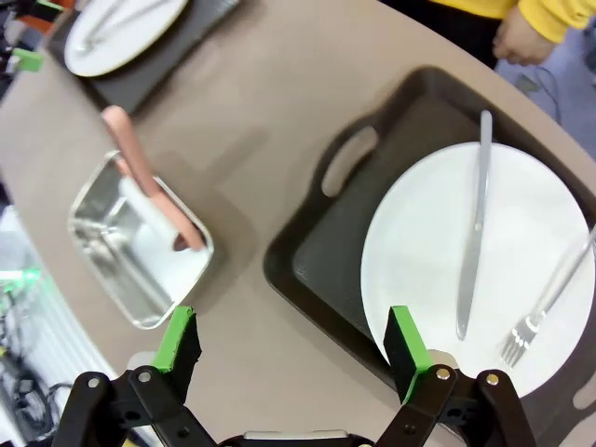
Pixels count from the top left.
1. Estimate the distance that separates the silver fork seen at (x=549, y=293) and the dark brown handled tray seen at (x=321, y=270). Use inches. Tell me briefly.
It's about 9.5 inches.
2. Give me the range from the camera to the spot at (x=549, y=309). Use inches. Tell me briefly.
It's about 10.5 inches away.
3. What margin of depth does the spot at (x=283, y=241) have over the spot at (x=466, y=412), in inches? Tell me briefly.
9.5 inches behind.
4. Between the spot at (x=258, y=358) and the spot at (x=549, y=309), how far is it, in inches? Tell me briefly.
Just about 12.2 inches.
5. Distance, the spot at (x=466, y=412) to the spot at (x=540, y=391), in inches? Tell me briefly.
roughly 11.8 inches
6. is the camera less than 18 inches away from the silver fork seen at (x=549, y=293)
yes
7. Could you work out the distance between the spot at (x=283, y=241) and the spot at (x=507, y=206), in inches? Tell me briefly.
About 9.0 inches.
